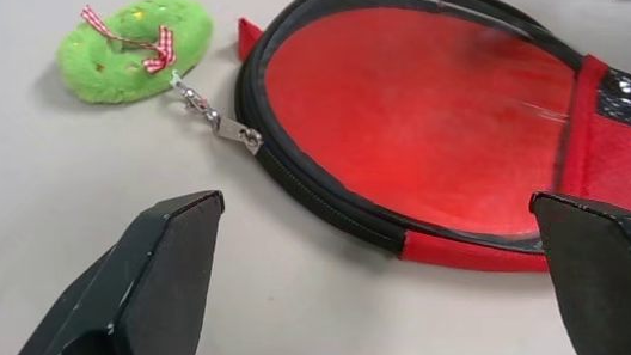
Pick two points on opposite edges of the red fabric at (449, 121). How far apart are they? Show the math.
True span ≈ 13.6 cm
Edges: (266, 72), (557, 151)
Span in the image = √((557 - 266)² + (151 - 72)²) = 302 px
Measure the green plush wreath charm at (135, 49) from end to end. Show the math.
True span ≈ 7.1 cm
Edges: (59, 62), (210, 37)
Span in the image = √((210 - 59)² + (62 - 37)²) = 153 px
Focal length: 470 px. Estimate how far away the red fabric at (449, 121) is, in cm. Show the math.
Distance = focal length · true span / span in the image = 470 · 13.6 / 302 = 21.2 cm
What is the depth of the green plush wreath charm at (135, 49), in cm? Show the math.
Distance = focal length · true span / span in the image = 470 · 7.1 / 153 = 21.8 cm
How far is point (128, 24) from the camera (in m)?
0.23
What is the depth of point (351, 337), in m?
0.16
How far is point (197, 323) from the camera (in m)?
0.09
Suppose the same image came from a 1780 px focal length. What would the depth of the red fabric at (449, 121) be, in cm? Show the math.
Distance = focal length · true span / span in the image = 1780 · 13.6 / 302 = 80.2 cm
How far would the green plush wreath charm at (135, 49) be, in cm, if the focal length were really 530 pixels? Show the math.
Distance = focal length · true span / span in the image = 530 · 7.1 / 153 = 24.6 cm
